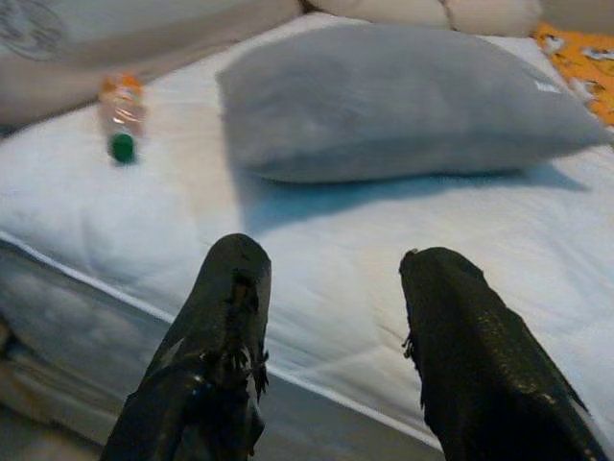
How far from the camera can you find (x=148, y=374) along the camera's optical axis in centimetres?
6.1

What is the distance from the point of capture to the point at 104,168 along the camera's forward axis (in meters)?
0.43

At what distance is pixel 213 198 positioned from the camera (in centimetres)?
40.5

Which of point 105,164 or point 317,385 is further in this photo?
point 105,164

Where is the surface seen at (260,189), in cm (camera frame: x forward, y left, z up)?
(41.4, 5.0, 4.1)

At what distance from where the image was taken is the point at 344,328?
12.89 inches

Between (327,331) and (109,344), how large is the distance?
10.15 inches

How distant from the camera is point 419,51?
377 millimetres

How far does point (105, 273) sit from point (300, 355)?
20.9 cm

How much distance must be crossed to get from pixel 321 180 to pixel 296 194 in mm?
39

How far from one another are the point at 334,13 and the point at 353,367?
3.558 feet

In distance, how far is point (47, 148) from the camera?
0.46 m

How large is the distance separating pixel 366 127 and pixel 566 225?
0.790ft

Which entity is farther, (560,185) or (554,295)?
(560,185)

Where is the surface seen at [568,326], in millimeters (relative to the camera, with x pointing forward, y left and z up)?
(316, -214, -80)

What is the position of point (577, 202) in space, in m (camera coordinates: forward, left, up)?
(0.433, -0.303, 0.029)

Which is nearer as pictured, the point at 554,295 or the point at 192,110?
the point at 554,295

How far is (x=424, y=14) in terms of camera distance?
1.05 meters

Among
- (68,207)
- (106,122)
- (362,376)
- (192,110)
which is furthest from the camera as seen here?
(192,110)

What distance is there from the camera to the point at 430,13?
3.443ft

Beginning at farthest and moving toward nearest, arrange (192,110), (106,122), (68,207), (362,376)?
1. (192,110)
2. (106,122)
3. (68,207)
4. (362,376)

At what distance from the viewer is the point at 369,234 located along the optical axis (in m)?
0.38

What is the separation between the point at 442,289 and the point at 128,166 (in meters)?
0.43
